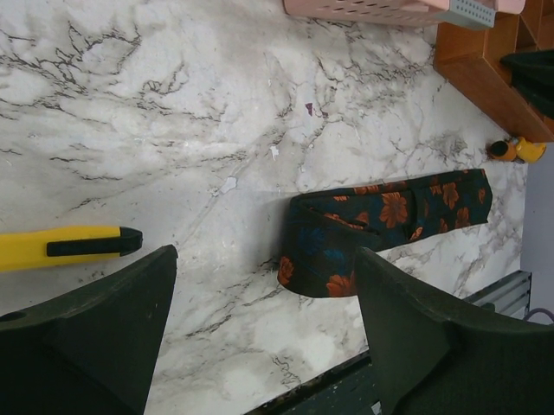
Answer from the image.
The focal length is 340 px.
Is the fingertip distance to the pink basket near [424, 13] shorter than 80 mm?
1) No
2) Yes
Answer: 1)
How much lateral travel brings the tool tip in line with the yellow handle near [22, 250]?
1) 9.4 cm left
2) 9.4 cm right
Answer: 1)
